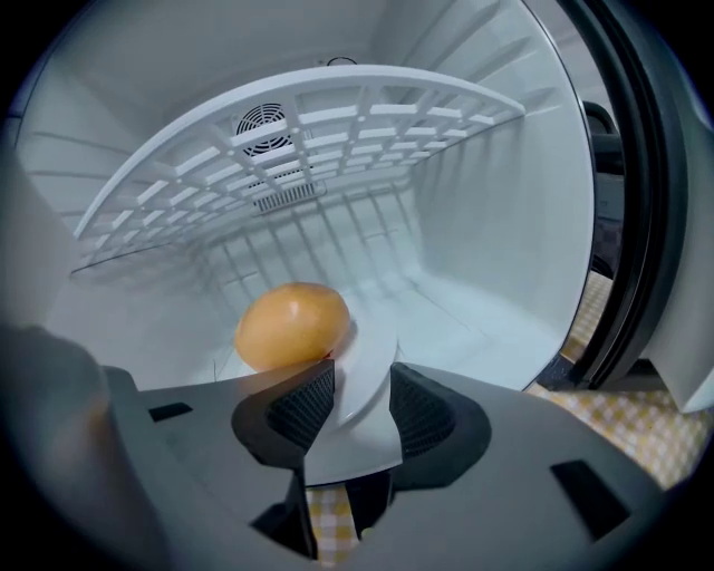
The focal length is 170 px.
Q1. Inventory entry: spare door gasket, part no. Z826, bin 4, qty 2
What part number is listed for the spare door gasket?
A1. The spare door gasket is listed as part no. Z826.

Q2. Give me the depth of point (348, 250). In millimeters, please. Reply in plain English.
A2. 236 mm from the camera.

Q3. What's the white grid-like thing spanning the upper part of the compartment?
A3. A slatted shelf

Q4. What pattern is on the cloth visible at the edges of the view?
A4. Yellow and white checks

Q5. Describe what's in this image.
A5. A two-jaw gripper holds the rim of a white plate carrying a rounded orange item, in front of an open white compartment with a slatted shelf and a round vent at the back.

